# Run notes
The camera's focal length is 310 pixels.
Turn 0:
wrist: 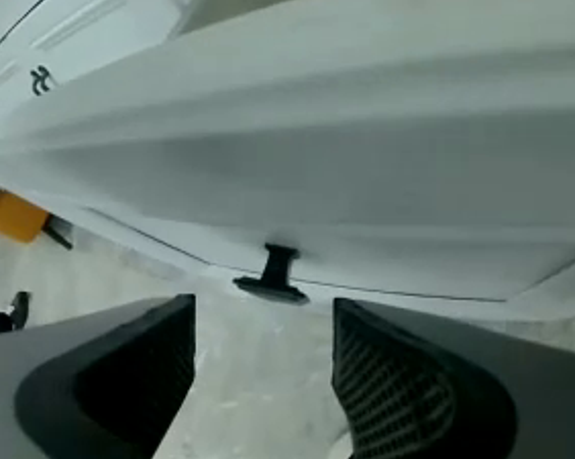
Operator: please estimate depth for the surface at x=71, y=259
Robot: Around 103.8 cm.
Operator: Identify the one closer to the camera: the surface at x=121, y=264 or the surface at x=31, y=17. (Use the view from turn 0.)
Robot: The surface at x=31, y=17.
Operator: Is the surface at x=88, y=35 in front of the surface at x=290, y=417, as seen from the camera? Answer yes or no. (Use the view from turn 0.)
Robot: Yes.
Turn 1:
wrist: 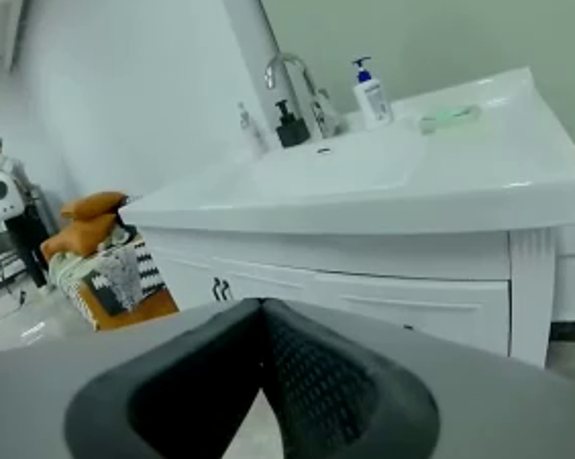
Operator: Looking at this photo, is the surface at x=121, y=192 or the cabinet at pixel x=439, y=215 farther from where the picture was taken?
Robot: The surface at x=121, y=192.
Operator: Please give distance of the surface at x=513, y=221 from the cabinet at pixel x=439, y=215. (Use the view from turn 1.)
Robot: Around 7.2 cm.
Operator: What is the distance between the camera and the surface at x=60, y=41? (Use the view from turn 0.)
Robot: Around 27.3 cm.
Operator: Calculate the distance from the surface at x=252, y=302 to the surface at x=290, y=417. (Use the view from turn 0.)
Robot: Around 25.5 cm.
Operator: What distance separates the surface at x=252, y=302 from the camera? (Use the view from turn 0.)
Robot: Around 72.2 cm.
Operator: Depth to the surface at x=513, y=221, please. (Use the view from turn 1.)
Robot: Around 26.6 cm.
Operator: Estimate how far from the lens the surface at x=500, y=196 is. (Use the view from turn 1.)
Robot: Around 26.1 cm.
